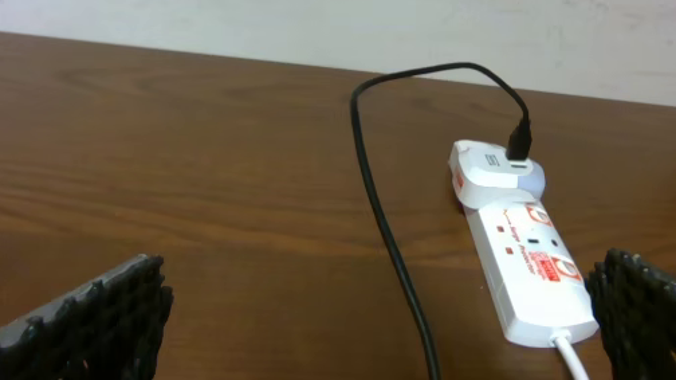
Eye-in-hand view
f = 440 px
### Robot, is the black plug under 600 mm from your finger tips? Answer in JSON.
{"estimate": true}

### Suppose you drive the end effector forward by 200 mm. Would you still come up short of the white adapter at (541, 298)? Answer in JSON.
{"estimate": false}

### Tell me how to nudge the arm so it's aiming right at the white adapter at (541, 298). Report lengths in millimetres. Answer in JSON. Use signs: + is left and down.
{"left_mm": -112, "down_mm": 144}

